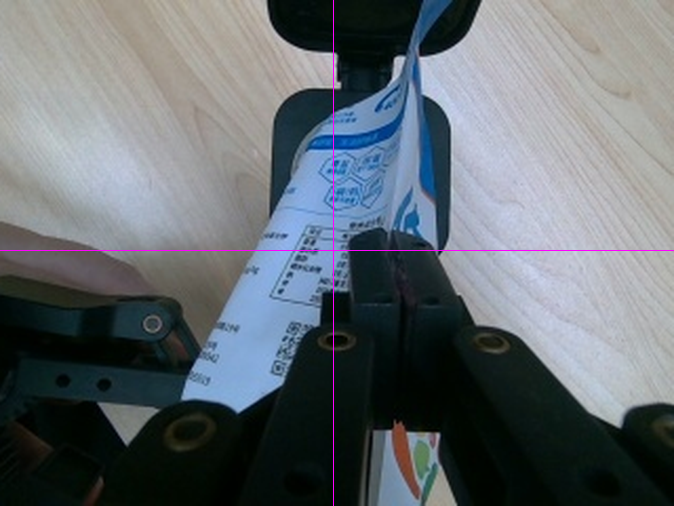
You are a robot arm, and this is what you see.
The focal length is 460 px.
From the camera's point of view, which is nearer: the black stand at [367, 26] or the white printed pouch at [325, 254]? the white printed pouch
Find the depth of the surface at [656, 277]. 26.9 cm
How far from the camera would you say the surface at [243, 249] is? 26.3 cm
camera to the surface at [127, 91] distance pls 26.6 cm
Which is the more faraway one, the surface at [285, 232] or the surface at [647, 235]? the surface at [647, 235]
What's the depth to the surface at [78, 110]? 26.5 cm
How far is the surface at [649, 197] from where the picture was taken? 27.1 cm
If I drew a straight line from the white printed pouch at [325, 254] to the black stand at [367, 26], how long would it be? 9.0 cm
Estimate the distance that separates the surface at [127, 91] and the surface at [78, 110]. 3.0 cm
